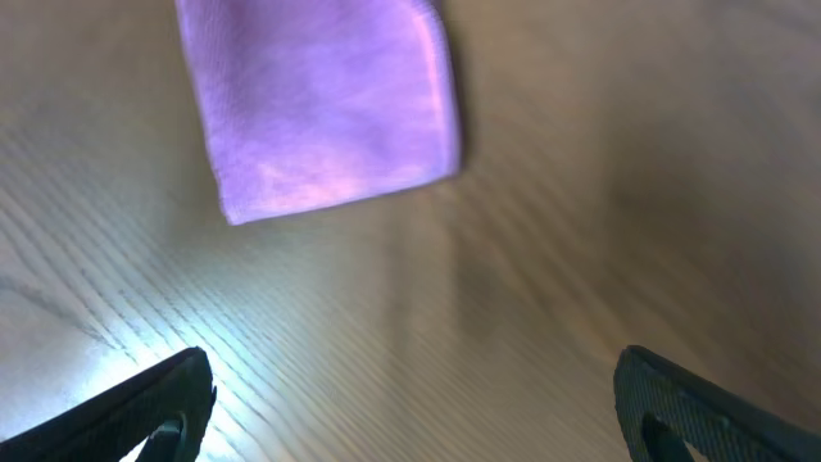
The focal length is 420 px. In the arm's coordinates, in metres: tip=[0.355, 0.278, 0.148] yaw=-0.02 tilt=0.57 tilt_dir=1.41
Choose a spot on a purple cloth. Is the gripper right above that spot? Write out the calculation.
Purple cloth: pixel (321, 72)
Going straight down, the gripper lands at: (382, 321)
Offset right in the picture ≈ -0.038 m
Offset up in the picture ≈ 0.138 m
Picture right, in the arm's axes = (cos(yaw), sin(yaw)) = (cos(-0.02), sin(-0.02)) = (1.000, -0.020)
Picture up, in the arm's axes = (-sin(yaw), cos(yaw)) = (0.020, 1.000)
Move = offset right · picture right + offset up · picture up = -0.038 · (1.000, -0.020) + 0.138 · (0.020, 1.000) = (-0.035, 0.139) m
New position = tip + move = (0.355, 0.278) + (-0.035, 0.139) = (0.320, 0.417) m
Distance to move = √((-0.035)² + 0.139²) = 0.143 m
Lined up (within 0.02 m)? 0.143 ≥ 0.02, so no
